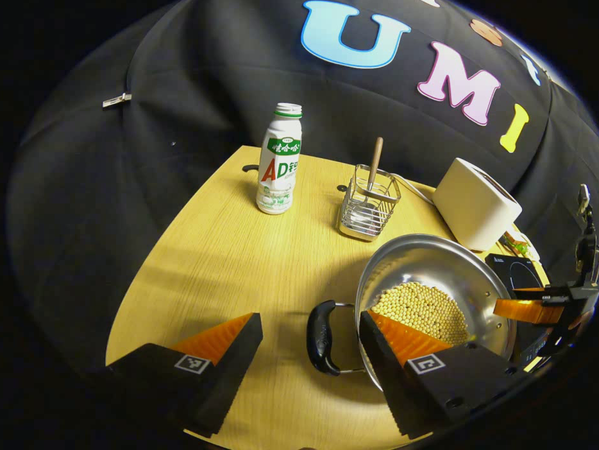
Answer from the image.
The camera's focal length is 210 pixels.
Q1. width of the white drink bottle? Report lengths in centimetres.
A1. about 5.4 cm

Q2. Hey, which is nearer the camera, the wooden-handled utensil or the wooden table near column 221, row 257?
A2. the wooden table

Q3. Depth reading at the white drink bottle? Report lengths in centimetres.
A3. about 26.9 cm

